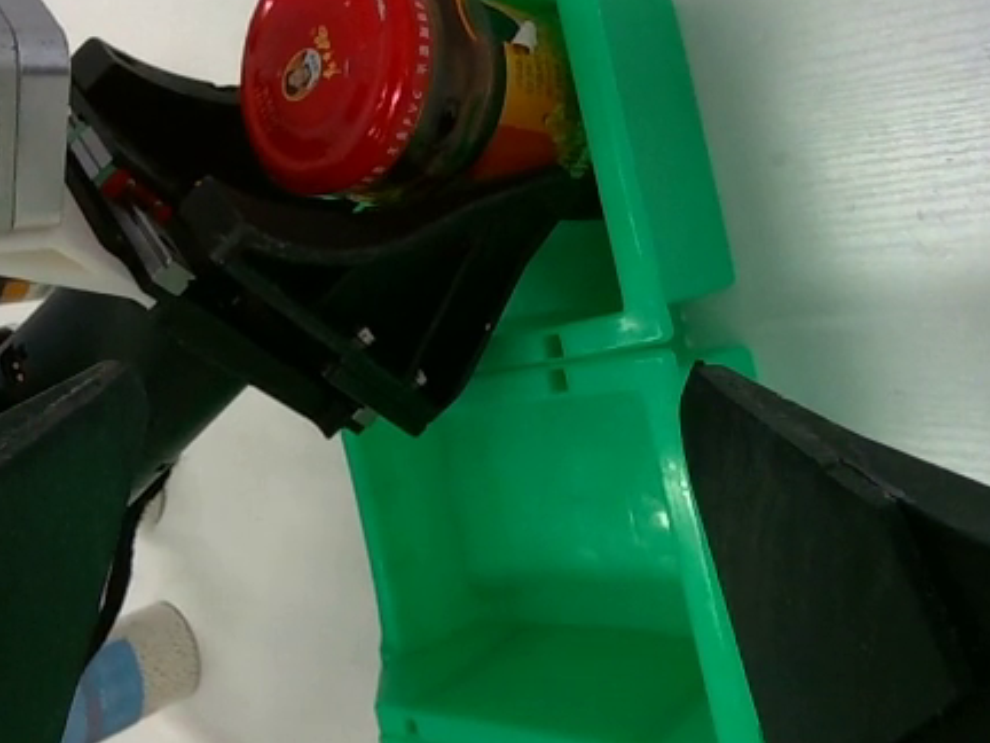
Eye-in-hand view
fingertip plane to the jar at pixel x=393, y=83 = 8.7 cm
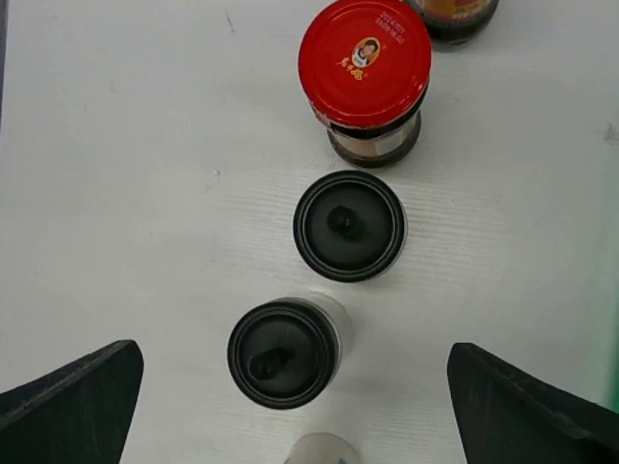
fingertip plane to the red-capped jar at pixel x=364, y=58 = 16.8 cm
